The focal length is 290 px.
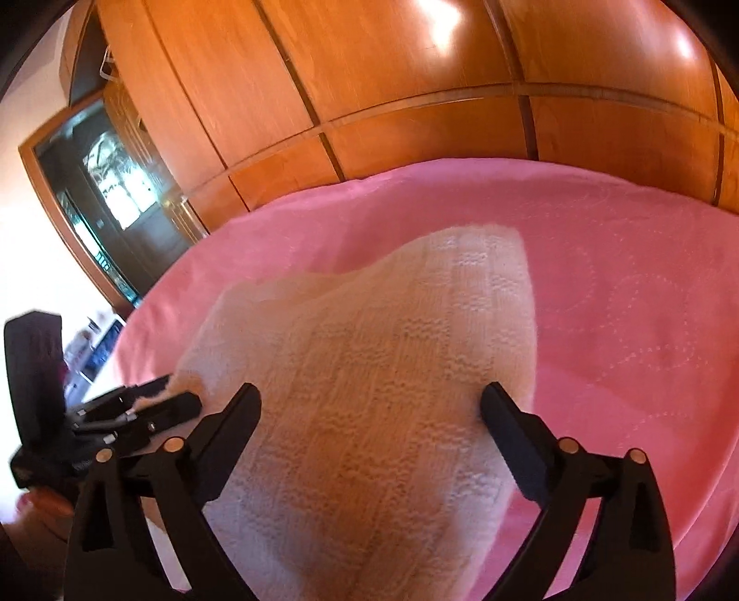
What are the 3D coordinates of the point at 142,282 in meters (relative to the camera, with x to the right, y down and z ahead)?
(-2.478, -0.284, 2.423)

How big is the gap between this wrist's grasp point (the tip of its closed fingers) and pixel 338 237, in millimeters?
284

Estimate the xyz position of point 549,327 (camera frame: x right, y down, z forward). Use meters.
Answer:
(0.133, 0.014, 0.178)

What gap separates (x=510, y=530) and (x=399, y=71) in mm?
541

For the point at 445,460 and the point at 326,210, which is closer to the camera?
the point at 445,460

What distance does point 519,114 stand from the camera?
30.4 centimetres

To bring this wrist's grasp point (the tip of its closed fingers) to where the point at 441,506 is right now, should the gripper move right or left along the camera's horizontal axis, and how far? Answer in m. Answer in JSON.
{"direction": "right", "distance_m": 0.027}

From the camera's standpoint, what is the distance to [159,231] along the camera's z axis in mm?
2464

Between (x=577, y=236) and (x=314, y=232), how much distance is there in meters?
0.350

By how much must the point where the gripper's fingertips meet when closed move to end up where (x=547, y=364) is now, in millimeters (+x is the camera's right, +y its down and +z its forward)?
(119, 1, 33)

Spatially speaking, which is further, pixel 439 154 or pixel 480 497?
pixel 439 154

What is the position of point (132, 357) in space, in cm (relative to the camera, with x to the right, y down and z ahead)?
(-41.1, 8.7, 36.8)

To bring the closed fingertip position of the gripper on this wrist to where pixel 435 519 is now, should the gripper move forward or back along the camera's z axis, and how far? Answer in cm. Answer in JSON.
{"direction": "back", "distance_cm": 4.6}

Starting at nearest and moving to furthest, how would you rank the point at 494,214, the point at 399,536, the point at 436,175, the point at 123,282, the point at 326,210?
the point at 399,536, the point at 494,214, the point at 436,175, the point at 326,210, the point at 123,282

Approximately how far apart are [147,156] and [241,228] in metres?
1.474

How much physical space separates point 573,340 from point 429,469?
144 mm

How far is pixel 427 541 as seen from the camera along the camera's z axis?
0.079m

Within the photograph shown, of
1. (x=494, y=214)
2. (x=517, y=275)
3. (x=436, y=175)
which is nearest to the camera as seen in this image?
(x=517, y=275)

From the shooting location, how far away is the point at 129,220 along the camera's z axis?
7.250ft

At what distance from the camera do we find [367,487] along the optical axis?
0.321 feet

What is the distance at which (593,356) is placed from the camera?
14.8 cm

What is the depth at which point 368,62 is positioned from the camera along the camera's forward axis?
1.096 feet

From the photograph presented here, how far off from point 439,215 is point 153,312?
1.755 ft

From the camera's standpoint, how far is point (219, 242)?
0.578 meters

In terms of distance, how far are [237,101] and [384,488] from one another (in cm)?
73.4

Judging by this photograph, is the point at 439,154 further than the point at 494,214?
Yes

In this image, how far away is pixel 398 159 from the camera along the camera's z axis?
467 millimetres
